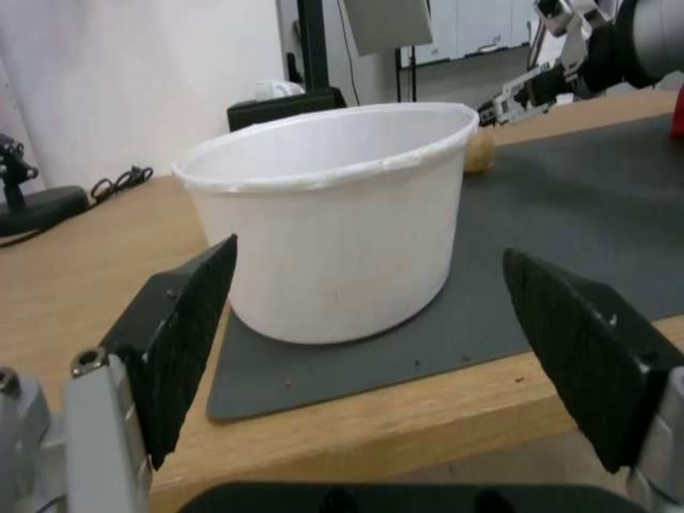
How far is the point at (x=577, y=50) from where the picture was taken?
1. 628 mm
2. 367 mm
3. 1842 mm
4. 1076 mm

2

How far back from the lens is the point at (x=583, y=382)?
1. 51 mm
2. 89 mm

2

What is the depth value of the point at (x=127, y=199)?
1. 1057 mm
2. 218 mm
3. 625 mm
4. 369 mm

3

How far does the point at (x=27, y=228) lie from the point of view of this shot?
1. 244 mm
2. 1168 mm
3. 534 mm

3

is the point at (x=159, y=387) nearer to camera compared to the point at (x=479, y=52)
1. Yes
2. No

1

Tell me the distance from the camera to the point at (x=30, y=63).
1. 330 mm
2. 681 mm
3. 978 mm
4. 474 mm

2

